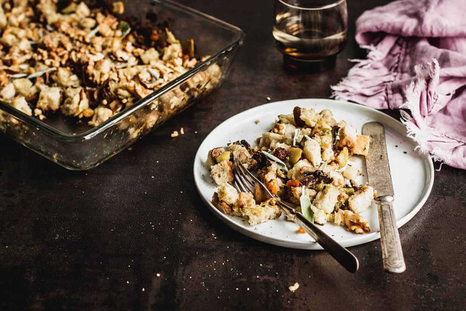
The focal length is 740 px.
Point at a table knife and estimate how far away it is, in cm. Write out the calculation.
Location: (384, 197)
Edges: (372, 122), (395, 272)
Size in pixels = sqrt((395 - 372)^2 + (272 - 122)^2) = 152 px
True size ≈ 14.0 cm
Distance from the camera = focal length * true size / size in pixels = 740 * 14.0 / 152 = 68.2 cm
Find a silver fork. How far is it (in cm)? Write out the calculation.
Location: (297, 217)
Edges: (234, 168), (358, 267)
Size in pixels = sqrt((358 - 234)^2 + (267 - 168)^2) = 159 px
True size ≈ 13.6 cm
Distance from the camera = focal length * true size / size in pixels = 740 * 13.6 / 159 = 63.3 cm
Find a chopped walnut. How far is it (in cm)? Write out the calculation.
Location: (352, 221)
Edges: (334, 213), (370, 230)
Size in pixels = sqrt((370 - 334)^2 + (230 - 213)^2) = 40 px
True size ≈ 3.5 cm
Distance from the camera = focal length * true size / size in pixels = 740 * 3.5 / 40 = 64.8 cm
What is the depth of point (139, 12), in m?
0.966
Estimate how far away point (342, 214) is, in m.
0.665
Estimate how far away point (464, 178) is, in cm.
73.7
